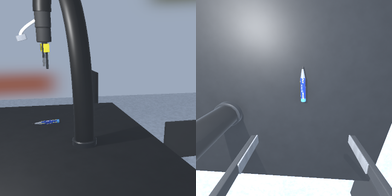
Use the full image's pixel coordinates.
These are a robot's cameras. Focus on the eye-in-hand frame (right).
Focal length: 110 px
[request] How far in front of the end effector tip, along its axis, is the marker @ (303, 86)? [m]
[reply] 0.246
